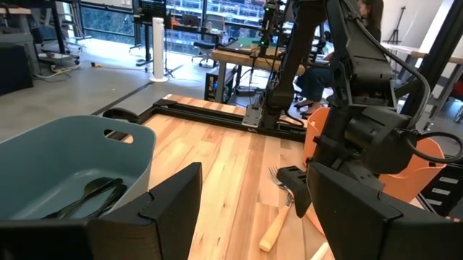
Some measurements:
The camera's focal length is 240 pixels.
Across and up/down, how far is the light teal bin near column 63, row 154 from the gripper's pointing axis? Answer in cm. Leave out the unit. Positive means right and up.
(-31.5, -12.4)

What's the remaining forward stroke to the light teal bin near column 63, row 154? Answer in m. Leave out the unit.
0.277

